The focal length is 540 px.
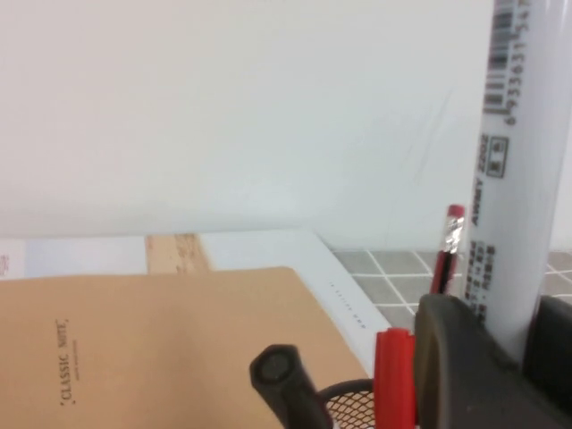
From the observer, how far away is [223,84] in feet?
1.32

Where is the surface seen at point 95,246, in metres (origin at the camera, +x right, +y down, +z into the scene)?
(-0.143, 0.019, 0.422)

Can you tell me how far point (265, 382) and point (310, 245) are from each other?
1.040 ft

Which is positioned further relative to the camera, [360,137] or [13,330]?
[360,137]

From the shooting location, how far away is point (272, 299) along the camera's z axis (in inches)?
14.89

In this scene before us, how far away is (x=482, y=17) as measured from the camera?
1.392 ft

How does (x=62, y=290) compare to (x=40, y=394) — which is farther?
(x=62, y=290)

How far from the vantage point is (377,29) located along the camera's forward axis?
408 mm

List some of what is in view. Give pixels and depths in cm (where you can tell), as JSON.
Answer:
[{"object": "pen", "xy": [523, 170]}, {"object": "mesh holder", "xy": [354, 407]}, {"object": "tan notebook", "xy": [153, 348], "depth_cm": 31.5}]

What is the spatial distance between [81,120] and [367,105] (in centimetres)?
22.0

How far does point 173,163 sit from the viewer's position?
426 mm

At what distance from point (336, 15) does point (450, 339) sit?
1.143 feet

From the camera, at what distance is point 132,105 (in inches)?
15.54

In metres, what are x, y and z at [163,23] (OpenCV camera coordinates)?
(-0.080, -0.135, 0.372)

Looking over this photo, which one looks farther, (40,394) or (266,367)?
(40,394)

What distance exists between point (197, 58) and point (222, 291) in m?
0.17

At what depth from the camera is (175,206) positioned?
1.464ft

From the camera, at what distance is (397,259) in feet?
1.68
